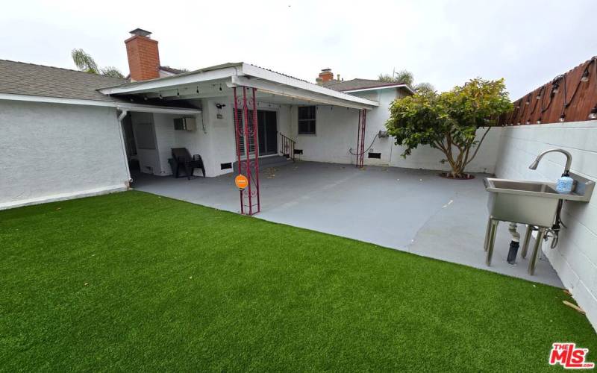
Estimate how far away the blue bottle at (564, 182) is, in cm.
211.7
